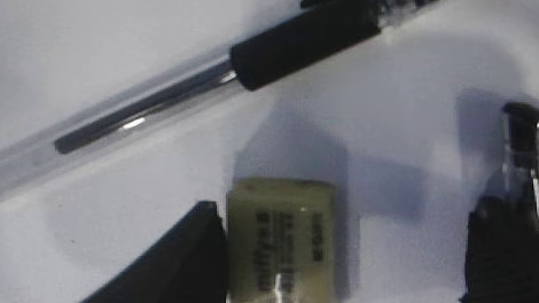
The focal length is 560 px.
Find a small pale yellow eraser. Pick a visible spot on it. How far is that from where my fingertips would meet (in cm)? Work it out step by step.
Where the fingertips would meet: pixel (344, 215), depth ≈ 12.1 cm
Small pale yellow eraser: pixel (284, 261), depth ≈ 11.7 cm
Forward = object depth - fingertip depth = 11.7 - 12.1 = -0.4 cm
Right of the fingertips ≈ -1.2 cm
Down from the fingertips ≈ 0.8 cm
Total distance = √(forward² + right² + down²) = √((-0.4)² + (-1.2)² + 0.8²) = 1.5 cm
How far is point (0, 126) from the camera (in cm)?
13.1
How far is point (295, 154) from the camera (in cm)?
12.4
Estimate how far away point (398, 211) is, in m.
0.124
